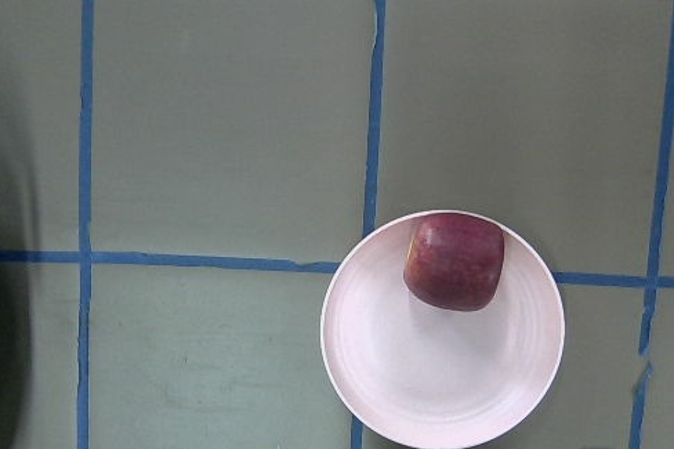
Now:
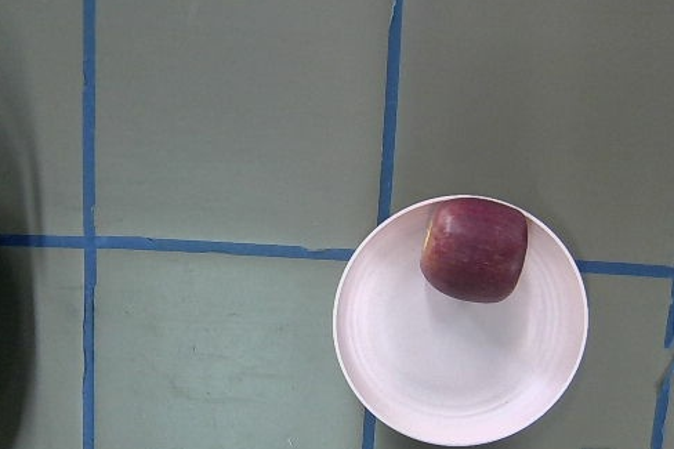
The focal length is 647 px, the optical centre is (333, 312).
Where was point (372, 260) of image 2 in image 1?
[357, 272]
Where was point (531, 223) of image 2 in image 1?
[507, 235]
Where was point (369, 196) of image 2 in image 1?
[354, 212]
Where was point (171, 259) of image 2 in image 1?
[164, 272]
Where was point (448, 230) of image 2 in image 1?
[428, 242]
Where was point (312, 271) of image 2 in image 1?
[301, 283]
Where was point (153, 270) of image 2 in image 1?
[147, 283]
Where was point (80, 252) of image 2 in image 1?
[76, 266]
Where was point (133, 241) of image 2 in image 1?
[127, 255]
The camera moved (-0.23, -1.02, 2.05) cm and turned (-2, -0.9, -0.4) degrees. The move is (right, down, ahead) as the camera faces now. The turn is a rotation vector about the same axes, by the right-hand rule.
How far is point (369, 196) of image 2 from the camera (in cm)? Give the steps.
In image 1: (354, 212)
Lens distortion: small
With the camera's turn undone = (354, 212) rotated by (2, 0.9, 0.4) degrees = (365, 189)
Shift in y = 189 - 196 = -7 px, too small to triangulate
Estimated depth: about 52.1 cm
